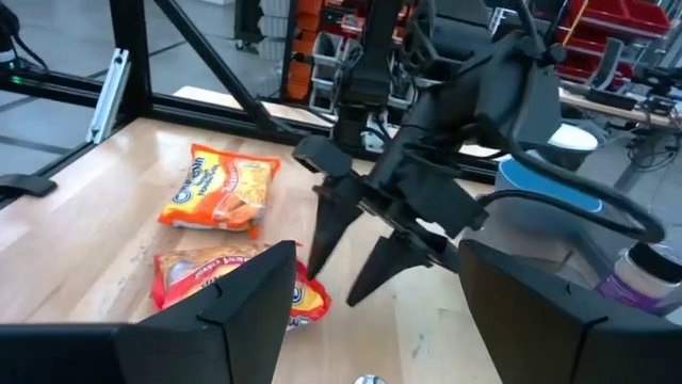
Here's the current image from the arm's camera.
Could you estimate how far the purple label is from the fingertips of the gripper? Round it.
It's 37 centimetres.
